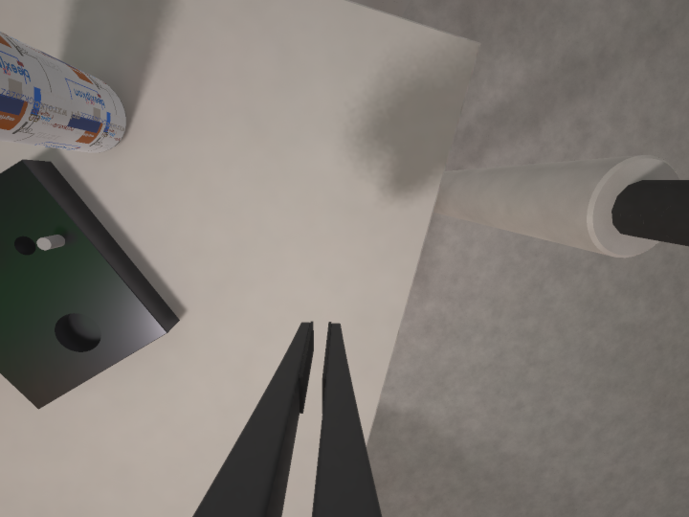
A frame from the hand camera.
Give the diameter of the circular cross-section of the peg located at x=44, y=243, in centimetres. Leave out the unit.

0.9

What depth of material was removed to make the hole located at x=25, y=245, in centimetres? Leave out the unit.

1.1

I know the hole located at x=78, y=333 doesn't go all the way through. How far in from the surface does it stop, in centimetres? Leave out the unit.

1.3

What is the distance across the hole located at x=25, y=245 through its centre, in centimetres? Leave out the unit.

1.4

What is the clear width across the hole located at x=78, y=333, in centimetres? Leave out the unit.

3.3

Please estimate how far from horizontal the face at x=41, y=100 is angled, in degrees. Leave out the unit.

90

